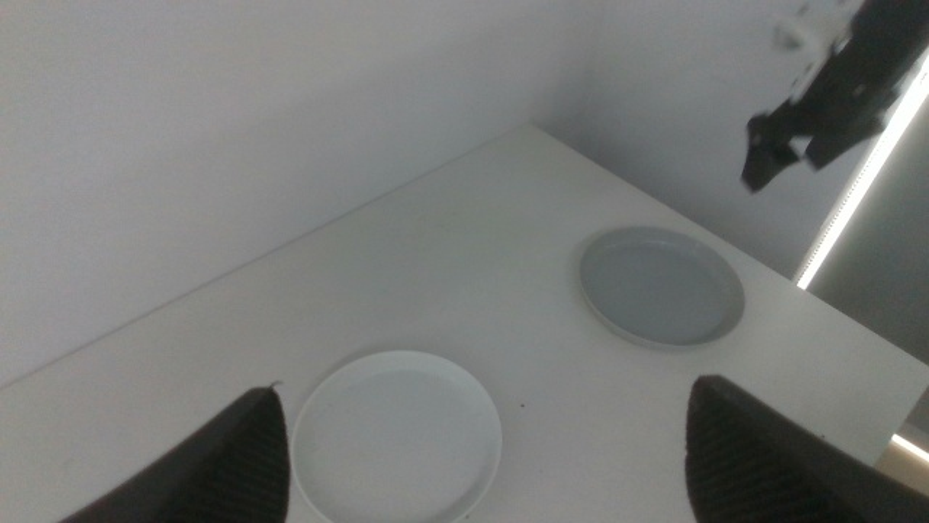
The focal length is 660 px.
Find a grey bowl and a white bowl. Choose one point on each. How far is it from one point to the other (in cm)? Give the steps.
Grey bowl: pixel (661, 285), depth ≈ 75.4 cm
White bowl: pixel (395, 433), depth ≈ 61.5 cm
Gap across the image ≈ 31.8 cm
Depth gap = 75.4 - 61.5 = 13.9 cm
Straight-line distance = √(gap across the image² + depth gap²) = √(31.8² + 13.9²) = 34.7 cm
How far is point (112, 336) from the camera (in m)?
0.690
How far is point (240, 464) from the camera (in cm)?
9.7
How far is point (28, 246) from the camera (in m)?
0.577
